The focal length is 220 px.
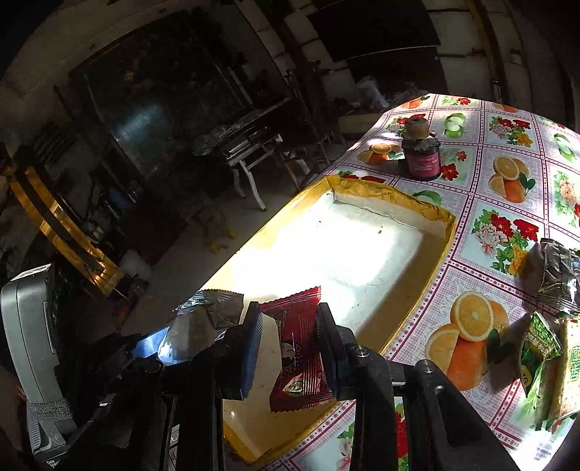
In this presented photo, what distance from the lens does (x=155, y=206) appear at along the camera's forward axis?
238.4cm

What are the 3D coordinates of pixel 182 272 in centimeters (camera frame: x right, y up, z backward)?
(-100.6, -21.3, -197.4)

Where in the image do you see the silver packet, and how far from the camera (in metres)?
[199,322], 0.157 metres

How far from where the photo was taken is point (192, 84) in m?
2.195

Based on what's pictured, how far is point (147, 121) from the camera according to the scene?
2031 millimetres

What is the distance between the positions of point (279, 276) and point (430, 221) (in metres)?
0.192

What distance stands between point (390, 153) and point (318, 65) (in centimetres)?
142.0

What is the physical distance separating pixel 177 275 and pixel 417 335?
219.1 centimetres

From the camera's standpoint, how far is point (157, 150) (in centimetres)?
225.2

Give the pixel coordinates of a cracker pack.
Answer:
(571, 366)

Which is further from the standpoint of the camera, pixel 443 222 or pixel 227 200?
pixel 227 200

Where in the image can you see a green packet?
(537, 348)

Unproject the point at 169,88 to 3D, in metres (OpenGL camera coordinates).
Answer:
(-1.523, 2.110, -2.031)

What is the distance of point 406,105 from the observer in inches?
16.27

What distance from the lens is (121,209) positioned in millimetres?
2127

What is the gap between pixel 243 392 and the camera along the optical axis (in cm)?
6.5

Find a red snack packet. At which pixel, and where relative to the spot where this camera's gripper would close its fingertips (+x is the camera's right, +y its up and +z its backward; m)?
[297, 355], offset (0.005, -0.018, 0.024)

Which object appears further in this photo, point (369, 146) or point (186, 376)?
point (369, 146)

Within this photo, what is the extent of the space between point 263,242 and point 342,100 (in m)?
2.643

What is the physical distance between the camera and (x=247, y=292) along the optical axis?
10.92 inches

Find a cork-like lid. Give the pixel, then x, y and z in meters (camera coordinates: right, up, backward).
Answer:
[417,127], at (0.171, 0.161, -0.223)
